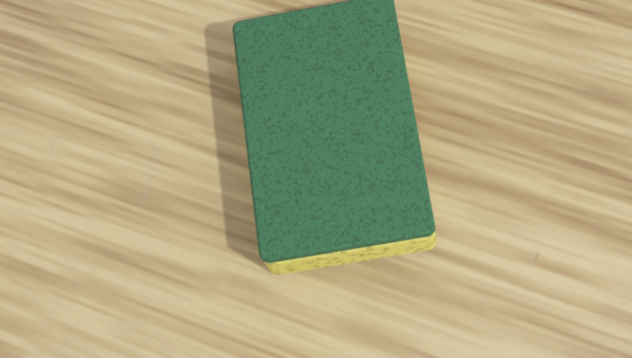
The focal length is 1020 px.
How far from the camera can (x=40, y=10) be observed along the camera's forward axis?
0.446 metres

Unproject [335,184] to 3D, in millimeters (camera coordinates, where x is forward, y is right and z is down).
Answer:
(374, 7, 2)

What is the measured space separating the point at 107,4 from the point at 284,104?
107 mm

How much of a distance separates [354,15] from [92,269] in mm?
144

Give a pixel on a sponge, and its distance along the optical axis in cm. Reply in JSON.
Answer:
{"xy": [332, 136], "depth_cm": 38.1}

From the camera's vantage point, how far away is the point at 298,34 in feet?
1.304

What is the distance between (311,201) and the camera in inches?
14.70

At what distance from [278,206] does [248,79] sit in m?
0.054

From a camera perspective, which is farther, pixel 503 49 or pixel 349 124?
pixel 503 49

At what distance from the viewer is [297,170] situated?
378 mm

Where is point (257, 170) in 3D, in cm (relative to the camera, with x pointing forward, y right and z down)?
(38.0, -2.2, -0.3)

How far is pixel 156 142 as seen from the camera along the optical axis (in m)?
0.417

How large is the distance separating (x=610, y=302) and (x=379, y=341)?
85 mm

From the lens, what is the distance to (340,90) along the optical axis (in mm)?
387

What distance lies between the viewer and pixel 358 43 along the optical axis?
15.45 inches

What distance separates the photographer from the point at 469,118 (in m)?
0.402
